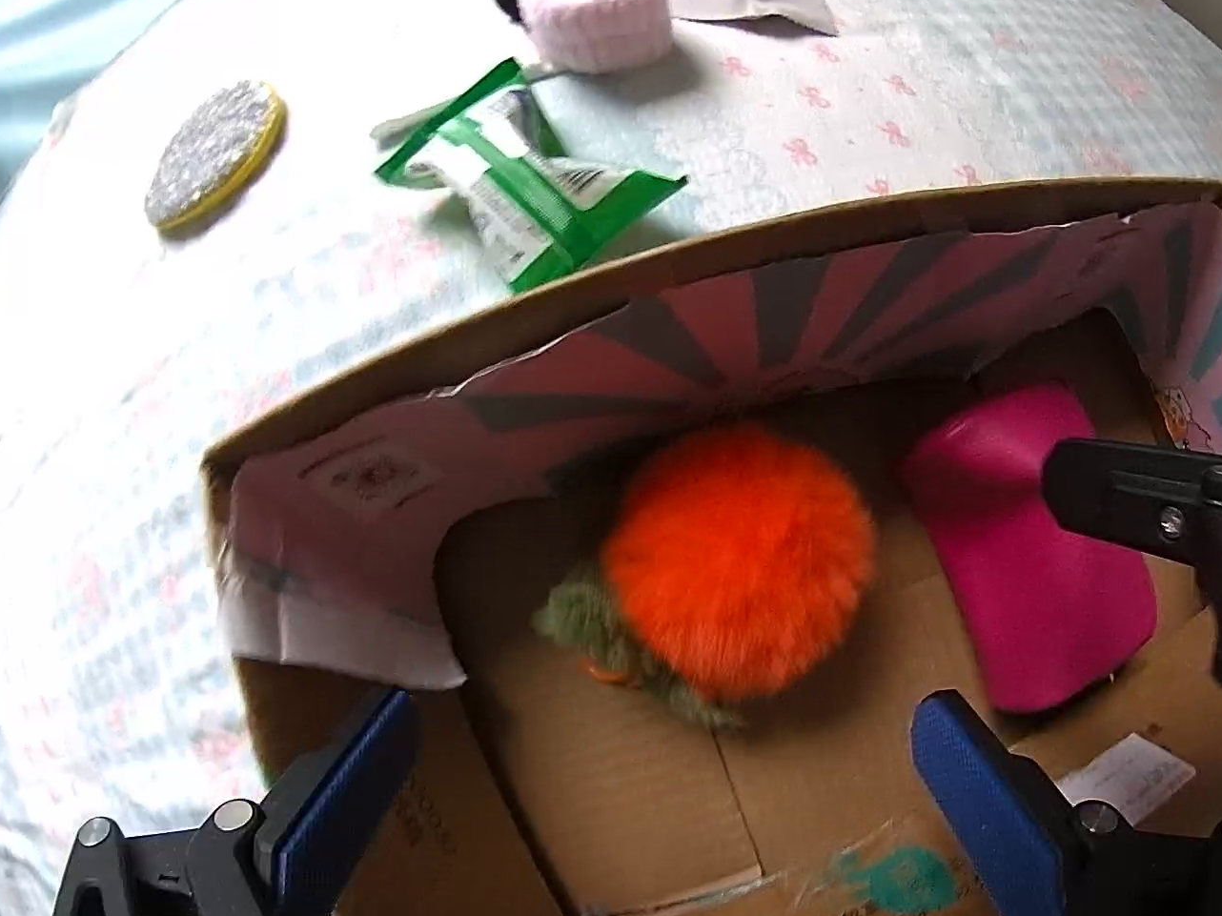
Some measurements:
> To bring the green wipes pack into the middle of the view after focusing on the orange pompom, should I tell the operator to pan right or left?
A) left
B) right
A)
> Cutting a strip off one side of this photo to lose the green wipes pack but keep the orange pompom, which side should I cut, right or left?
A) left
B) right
A)
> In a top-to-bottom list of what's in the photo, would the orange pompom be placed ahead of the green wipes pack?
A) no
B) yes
A)
